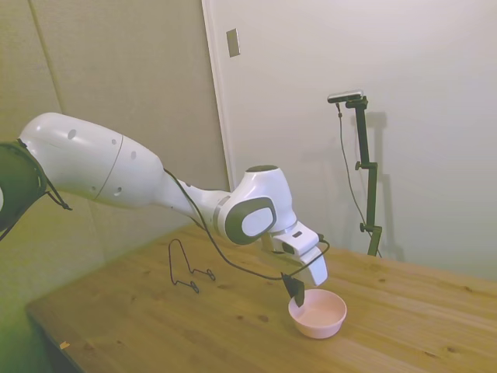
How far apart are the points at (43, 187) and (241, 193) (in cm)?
31.6
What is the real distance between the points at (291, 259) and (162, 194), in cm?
30.0
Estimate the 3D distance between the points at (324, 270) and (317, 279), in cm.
2.7
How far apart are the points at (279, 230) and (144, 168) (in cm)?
30.3
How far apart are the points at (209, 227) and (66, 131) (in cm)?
31.3
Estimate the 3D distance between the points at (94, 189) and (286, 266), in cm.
42.6
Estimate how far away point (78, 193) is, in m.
0.430
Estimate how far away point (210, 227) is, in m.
0.613
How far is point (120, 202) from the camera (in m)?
0.447
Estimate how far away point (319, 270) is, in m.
0.606
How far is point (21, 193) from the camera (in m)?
0.338
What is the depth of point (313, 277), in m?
0.602
